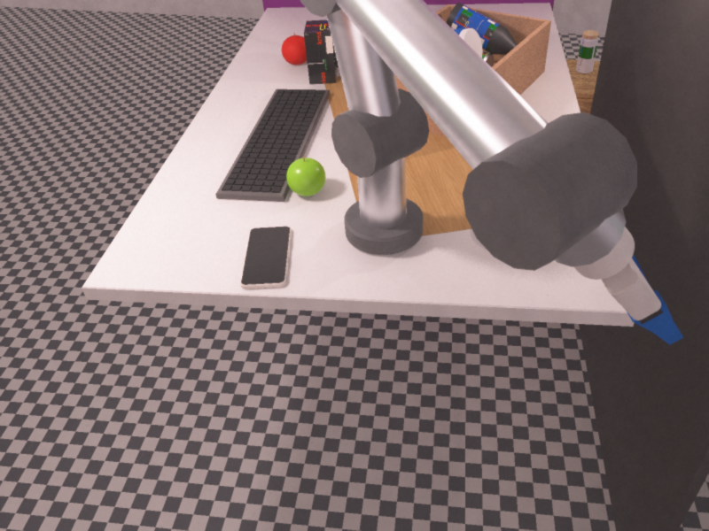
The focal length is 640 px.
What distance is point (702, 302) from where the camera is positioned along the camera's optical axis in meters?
1.121

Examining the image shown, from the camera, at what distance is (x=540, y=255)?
521 mm

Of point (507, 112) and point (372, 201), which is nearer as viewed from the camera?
point (507, 112)

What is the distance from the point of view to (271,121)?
1378mm

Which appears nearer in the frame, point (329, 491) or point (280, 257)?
point (280, 257)

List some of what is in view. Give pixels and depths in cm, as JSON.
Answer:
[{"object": "phone", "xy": [266, 257], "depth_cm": 104.3}, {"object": "keyboard", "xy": [274, 146], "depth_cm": 129.7}, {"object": "box", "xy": [320, 52], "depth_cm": 149.4}, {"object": "bottle", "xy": [486, 27], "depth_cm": 143.6}]

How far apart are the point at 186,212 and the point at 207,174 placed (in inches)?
5.00

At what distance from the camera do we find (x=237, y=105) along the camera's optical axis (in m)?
1.484

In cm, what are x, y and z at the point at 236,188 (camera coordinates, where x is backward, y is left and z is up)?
(-118.9, 21.8, 14.3)

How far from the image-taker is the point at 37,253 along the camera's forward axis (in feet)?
8.591

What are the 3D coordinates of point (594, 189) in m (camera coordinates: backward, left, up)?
(-0.508, -0.189, 0.060)

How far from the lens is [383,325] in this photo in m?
2.191

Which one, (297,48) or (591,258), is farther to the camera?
(297,48)

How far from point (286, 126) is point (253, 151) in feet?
0.369

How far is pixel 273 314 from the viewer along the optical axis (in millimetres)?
2263

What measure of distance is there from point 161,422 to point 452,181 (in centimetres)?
123.9

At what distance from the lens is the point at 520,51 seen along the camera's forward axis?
1.349 meters

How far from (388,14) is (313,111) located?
71.1cm
